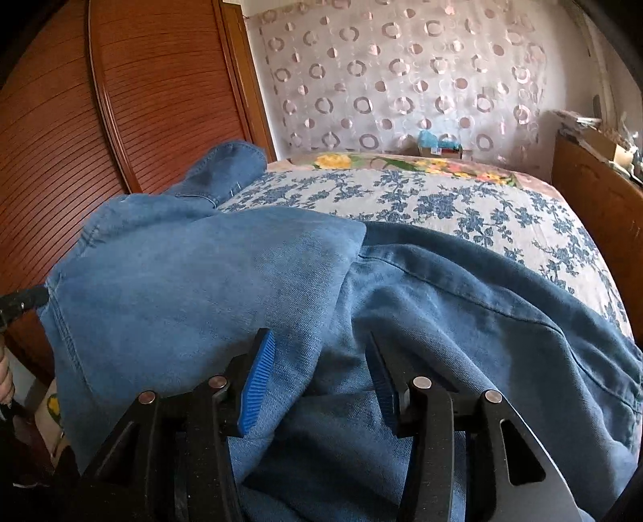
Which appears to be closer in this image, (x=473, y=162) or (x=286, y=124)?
(x=473, y=162)

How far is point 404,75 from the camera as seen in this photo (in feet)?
4.124

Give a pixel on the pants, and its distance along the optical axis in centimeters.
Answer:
(201, 289), 14.9 centimeters

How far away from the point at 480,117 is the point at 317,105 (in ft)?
4.127

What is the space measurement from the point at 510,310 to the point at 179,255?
25.5 cm

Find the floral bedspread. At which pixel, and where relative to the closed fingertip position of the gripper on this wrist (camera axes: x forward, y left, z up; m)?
(442, 201), offset (0.142, -0.152, 0.128)

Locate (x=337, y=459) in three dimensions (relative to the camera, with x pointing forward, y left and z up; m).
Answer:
(0.091, -0.009, -0.084)

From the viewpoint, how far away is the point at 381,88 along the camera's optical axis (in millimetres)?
1394

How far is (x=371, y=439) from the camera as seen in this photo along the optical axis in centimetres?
9.4

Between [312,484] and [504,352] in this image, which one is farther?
[504,352]

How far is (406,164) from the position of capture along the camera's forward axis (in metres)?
1.046

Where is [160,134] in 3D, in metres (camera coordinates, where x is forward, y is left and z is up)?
(0.670, 0.582, 0.518)

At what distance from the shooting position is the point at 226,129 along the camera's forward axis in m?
0.951

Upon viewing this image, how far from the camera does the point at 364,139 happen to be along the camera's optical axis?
1.730 meters

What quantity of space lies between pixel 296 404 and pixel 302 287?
0.066 m

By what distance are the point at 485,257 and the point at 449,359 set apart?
0.105m

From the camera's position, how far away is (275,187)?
37.2cm

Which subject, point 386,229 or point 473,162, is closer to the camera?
point 386,229

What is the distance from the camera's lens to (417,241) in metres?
0.198
